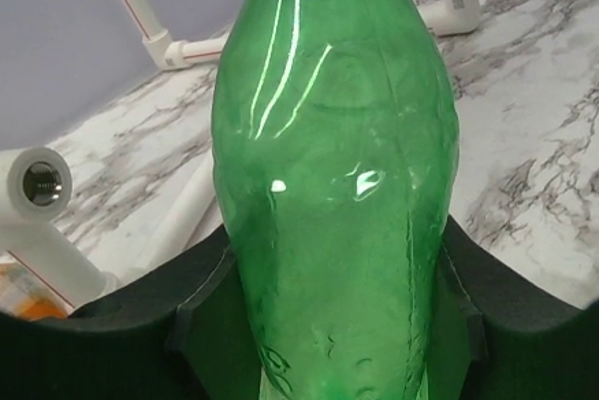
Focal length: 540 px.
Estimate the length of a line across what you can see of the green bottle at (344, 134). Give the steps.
True size ~ 4.7 cm
Edge pixels: (214, 134), (457, 134)
Size in the image = 457 - 214 = 243 px
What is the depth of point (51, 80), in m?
0.621
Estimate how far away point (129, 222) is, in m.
0.463
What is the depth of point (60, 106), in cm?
63.7
